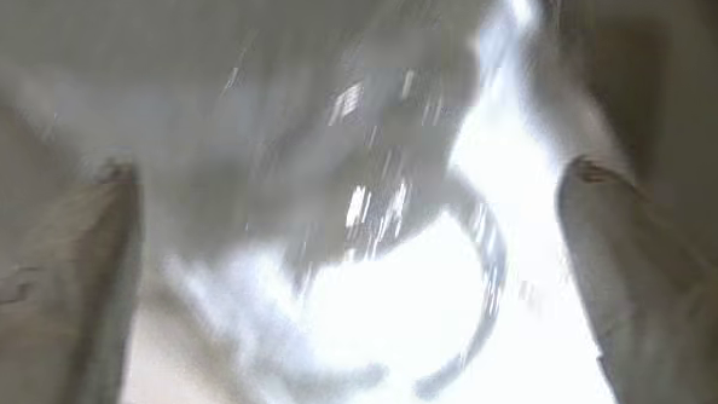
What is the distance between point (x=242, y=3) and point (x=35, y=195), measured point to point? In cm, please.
The distance is about 8.8 cm.
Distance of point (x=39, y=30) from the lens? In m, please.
Somewhere near 0.189 m.
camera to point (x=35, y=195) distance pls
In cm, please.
It's 21.9 cm away.
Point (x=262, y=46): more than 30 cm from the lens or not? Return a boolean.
false
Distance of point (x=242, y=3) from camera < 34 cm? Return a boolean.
true
